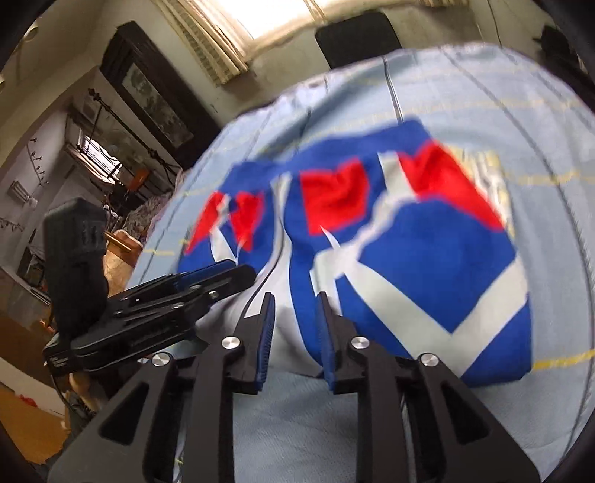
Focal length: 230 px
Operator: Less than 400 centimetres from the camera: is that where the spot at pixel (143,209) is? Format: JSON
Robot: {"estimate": true}
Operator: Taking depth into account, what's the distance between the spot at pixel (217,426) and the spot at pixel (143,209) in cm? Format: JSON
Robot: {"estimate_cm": 270.9}
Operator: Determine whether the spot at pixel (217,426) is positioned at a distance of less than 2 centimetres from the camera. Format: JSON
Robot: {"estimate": false}
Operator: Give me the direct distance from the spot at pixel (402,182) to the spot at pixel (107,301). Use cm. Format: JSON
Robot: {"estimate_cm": 22.4}
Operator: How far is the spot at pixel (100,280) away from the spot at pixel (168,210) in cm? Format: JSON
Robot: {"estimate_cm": 47.3}
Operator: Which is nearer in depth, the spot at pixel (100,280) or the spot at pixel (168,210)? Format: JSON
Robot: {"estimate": "spot at pixel (100,280)"}
